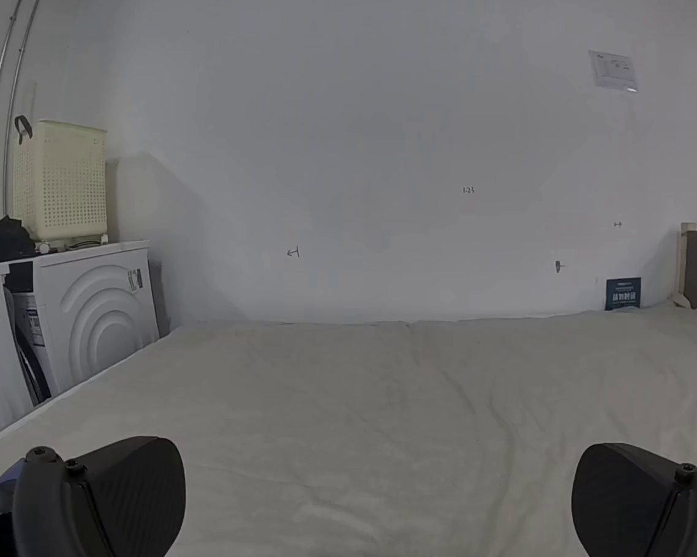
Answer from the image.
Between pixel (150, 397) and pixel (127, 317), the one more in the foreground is pixel (150, 397).
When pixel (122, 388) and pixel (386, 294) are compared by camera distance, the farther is pixel (386, 294).
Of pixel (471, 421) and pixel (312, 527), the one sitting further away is pixel (471, 421).
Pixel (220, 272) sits 1363 millimeters from the camera.
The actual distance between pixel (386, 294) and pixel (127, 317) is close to 971 millimeters.
